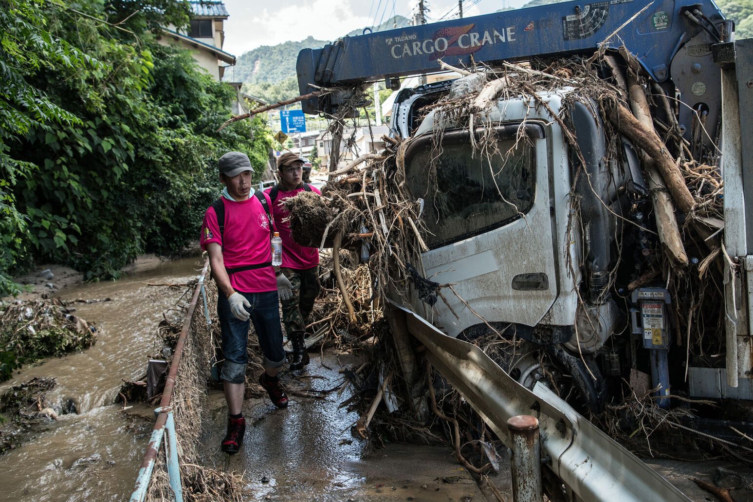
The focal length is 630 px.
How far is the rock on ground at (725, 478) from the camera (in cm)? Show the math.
Opposite edges: (713, 475), (741, 483)
True span ≈ 17.2 cm
Apparent span = √((741 - 713)² + (483 - 475)²) = 29 px
Distance = focal length × true span / apparent span = 630 × 17.2 / 29 = 373.7 cm
